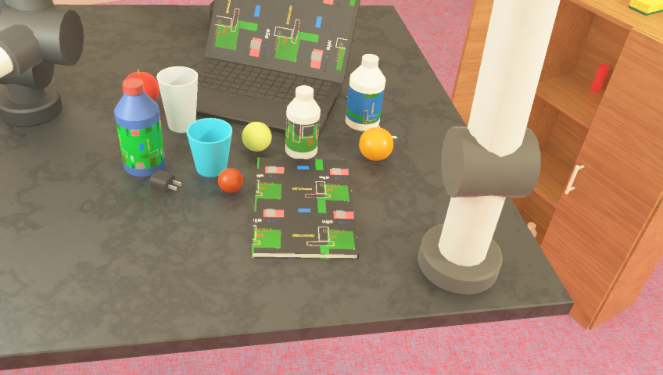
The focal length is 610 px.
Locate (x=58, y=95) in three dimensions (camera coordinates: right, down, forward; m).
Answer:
(-0.498, -0.167, 1.113)

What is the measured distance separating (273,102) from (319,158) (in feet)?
0.594

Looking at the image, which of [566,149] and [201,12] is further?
[566,149]

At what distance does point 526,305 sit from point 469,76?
115.0cm

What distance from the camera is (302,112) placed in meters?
1.020

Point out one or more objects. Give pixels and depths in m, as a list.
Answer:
- ball (230, 180): 0.965 m
- laptop (274, 58): 1.289 m
- cup (209, 152): 0.977 m
- plug (163, 181): 0.963 m

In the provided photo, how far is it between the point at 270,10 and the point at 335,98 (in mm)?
244

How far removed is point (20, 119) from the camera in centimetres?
107.1

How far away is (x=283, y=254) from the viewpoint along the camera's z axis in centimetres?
88.6

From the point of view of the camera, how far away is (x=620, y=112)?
5.595 feet

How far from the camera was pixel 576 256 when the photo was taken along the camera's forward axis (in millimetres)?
1992

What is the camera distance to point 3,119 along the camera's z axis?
108.5 centimetres

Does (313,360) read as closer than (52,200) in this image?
No

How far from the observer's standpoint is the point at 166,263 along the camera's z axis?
2.831 feet

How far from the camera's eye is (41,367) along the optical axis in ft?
5.838

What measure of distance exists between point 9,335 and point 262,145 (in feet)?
1.590

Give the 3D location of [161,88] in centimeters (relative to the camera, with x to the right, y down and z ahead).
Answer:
(-29.3, -17.0, 105.2)

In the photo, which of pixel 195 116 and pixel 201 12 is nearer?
pixel 195 116
